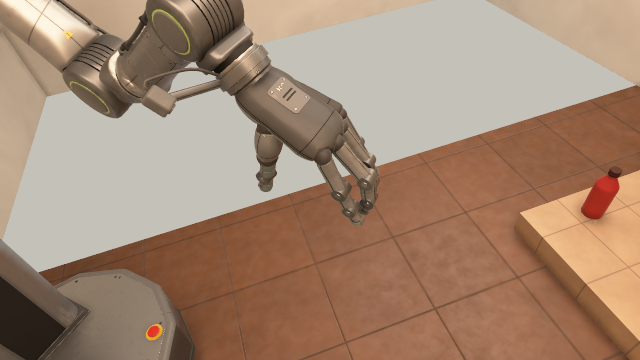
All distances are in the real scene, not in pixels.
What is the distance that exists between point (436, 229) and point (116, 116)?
129.0 centimetres

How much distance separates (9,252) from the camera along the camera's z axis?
3.203 feet

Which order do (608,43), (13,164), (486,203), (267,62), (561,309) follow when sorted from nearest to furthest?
(267,62) < (561,309) < (486,203) < (13,164) < (608,43)

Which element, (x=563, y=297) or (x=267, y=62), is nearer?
(x=267, y=62)

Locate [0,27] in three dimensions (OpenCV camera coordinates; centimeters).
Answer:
(-189.5, -90.5, 237.2)

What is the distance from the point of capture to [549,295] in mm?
1375

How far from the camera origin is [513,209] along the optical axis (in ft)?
5.406

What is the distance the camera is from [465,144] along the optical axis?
195.3 cm

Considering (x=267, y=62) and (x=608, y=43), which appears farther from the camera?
(x=608, y=43)

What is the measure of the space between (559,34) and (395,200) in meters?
1.727

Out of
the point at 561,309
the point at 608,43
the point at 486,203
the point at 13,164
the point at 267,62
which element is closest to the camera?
the point at 267,62

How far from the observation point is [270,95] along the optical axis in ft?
1.380

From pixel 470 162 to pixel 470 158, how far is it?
0.028 metres

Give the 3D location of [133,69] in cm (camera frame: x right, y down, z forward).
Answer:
(-24.8, -14.7, 53.3)

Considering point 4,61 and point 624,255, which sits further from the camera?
point 4,61

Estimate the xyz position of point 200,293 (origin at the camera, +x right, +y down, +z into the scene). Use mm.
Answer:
(-454, 432, 1521)

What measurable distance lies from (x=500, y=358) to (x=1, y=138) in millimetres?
2463

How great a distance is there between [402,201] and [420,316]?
52.6 cm

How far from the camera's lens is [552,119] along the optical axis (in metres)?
2.017

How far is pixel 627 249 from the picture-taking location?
135.7cm

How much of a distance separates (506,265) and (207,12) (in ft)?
4.686

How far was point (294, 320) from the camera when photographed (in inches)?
55.37

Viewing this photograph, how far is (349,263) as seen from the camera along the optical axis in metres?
1.547
